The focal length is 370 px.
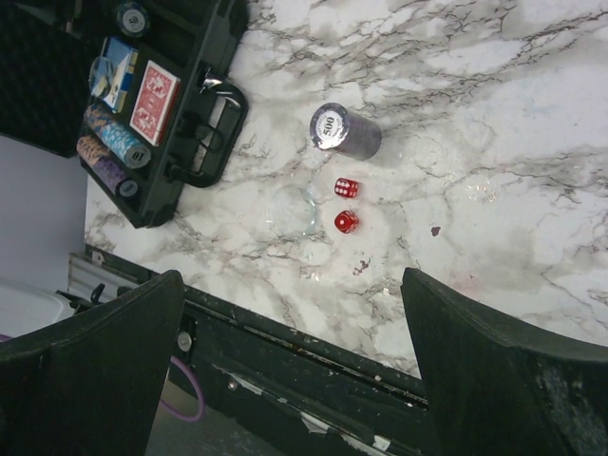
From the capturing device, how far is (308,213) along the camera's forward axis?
40.9cm

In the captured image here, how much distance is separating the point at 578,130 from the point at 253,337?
0.39 meters

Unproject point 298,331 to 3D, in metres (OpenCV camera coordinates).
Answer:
(-0.009, 0.116, 0.430)

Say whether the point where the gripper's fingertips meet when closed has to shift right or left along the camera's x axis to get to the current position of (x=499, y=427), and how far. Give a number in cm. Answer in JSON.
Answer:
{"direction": "right", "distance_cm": 4.5}

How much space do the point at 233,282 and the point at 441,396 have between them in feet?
1.32

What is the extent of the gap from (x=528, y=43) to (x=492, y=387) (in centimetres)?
31.1

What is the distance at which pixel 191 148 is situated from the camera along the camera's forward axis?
1.620 feet

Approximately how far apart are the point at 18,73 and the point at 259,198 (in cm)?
42.9

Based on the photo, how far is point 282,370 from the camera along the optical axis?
44.3 cm

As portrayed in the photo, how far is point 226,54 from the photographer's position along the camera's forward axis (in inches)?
17.93

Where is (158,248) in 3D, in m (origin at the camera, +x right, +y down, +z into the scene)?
(-0.231, 0.028, 0.577)

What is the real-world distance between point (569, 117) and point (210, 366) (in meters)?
0.49

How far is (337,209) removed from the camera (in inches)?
15.47

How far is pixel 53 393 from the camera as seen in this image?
7.3cm

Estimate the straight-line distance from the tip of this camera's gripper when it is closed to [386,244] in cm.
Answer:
23.0

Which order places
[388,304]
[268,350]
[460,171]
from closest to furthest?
[460,171], [388,304], [268,350]

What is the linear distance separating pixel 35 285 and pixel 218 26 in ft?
2.00

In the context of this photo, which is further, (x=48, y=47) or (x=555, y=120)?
(x=48, y=47)

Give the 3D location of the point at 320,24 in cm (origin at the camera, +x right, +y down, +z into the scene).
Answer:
(1.5, -22.2, 39.8)

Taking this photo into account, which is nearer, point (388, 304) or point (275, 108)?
point (388, 304)

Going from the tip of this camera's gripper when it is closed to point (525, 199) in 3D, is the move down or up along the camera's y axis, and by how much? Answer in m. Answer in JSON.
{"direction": "up", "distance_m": 0.045}

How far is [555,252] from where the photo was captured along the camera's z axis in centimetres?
28.4

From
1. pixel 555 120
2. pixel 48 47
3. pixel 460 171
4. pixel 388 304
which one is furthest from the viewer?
pixel 48 47

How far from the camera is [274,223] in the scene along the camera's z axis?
0.44 m

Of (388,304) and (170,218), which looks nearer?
(388,304)

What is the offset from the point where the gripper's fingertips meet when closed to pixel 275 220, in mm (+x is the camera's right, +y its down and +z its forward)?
(-30, -31, 286)

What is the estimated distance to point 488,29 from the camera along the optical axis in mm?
306
